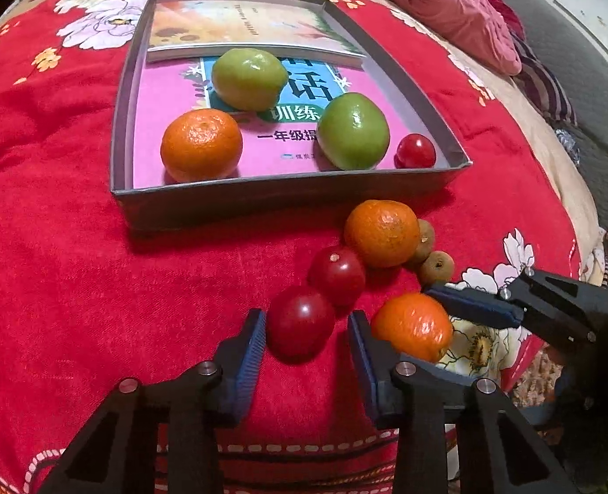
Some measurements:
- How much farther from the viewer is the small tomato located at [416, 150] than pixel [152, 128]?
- around 37 mm
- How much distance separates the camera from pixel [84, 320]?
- around 86 mm
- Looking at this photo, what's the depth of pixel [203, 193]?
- around 100 mm
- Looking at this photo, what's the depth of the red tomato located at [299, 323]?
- around 109 mm
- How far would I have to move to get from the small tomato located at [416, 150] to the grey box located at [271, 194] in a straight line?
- around 112 mm
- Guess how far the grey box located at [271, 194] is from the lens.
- around 119 mm
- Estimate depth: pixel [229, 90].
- around 134 mm
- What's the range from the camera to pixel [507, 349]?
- around 166 mm
